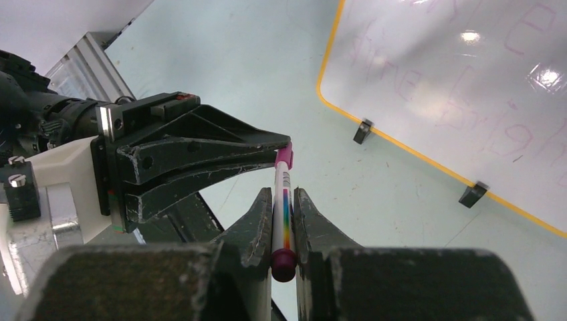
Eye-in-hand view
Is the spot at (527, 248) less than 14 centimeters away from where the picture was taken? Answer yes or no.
no
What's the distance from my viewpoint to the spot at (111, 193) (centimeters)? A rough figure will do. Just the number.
17
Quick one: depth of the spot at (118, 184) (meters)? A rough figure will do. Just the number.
0.17
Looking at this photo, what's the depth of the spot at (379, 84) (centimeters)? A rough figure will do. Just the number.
35
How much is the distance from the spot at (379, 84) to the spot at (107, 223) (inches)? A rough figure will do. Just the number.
12
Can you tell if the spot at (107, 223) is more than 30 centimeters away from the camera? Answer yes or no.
no
